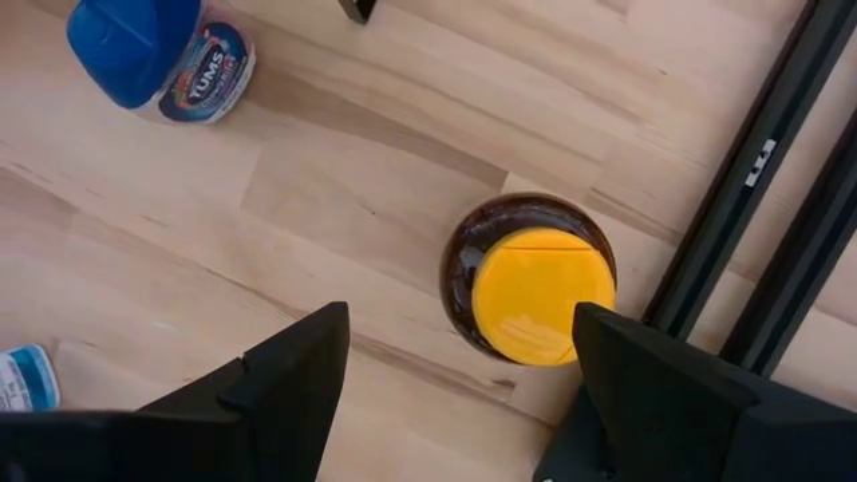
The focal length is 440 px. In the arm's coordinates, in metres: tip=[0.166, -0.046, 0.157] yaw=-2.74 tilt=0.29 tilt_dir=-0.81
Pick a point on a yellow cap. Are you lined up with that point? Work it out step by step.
Yellow cap: pixel (542, 295)
Spot straight below the gripper: (468, 287)
Error right in the image ~ 0.025 m
Error up in the image ~ -0.003 m
Image right, in the arm's axes = (cos(yaw), sin(yaw)) = (cos(-2.74), sin(-2.74)) = (-0.920, -0.391)
Image up, in the arm's axes = (-sin(yaw), cos(yaw)) = (0.391, -0.920)
Move = error right * image right + error up * image up = 0.025 * (-0.920, -0.391) + (-0.003) * (0.391, -0.920) = (-0.024, -0.007) m
Goal = tip + move = (0.166, -0.046) + (-0.024, -0.007) = (0.142, -0.053) m
Length of the move = sqrt((-0.024)**2 + (-0.007)**2) = 0.025 m
Lined up (within 0.02 m)? 0.025 >= 0.02, so no
